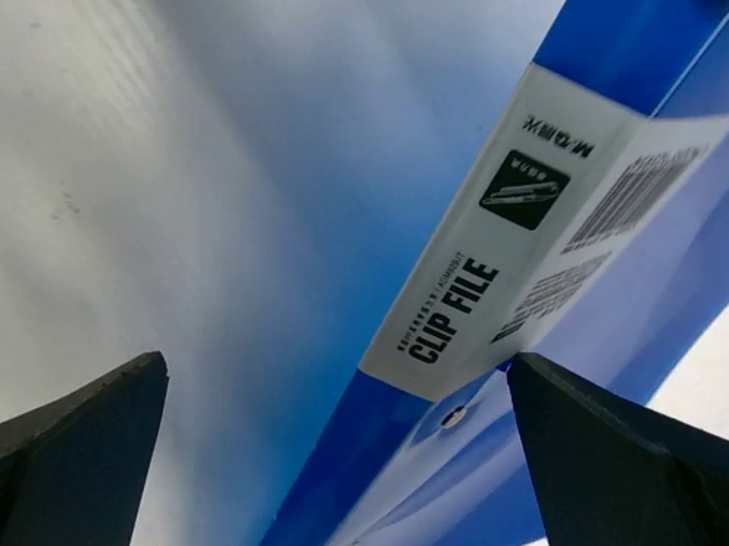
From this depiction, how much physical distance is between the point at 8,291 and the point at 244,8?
12.2cm

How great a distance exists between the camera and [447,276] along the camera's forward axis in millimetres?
112

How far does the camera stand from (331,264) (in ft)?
0.78

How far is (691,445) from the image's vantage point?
8.6cm

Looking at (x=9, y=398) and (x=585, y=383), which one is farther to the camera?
(x=9, y=398)

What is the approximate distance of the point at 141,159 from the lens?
0.623 ft

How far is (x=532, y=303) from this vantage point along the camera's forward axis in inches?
4.87

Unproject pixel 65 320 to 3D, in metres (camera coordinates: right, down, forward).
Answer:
(-0.102, 0.016, 0.192)

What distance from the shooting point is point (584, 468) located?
0.10 m

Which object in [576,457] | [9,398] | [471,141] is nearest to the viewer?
[576,457]

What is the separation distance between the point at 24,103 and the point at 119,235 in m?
0.05

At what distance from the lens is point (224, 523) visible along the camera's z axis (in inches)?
9.72

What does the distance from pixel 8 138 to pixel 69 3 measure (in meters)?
0.04

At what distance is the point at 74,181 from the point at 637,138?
162mm

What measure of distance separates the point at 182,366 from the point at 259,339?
0.103 ft

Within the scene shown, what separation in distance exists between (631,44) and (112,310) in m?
0.18

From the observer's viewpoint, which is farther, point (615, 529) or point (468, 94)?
point (468, 94)

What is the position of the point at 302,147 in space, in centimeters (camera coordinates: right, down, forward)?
(-2.4, -4.7, 21.7)

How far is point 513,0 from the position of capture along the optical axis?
9.70 inches

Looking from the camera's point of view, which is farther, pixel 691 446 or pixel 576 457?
pixel 576 457

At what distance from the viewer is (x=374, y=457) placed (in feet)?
0.47

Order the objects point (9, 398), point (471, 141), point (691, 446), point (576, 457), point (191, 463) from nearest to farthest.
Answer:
point (691, 446) → point (576, 457) → point (9, 398) → point (191, 463) → point (471, 141)

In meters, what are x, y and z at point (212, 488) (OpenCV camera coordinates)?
(-0.064, 0.091, 0.239)
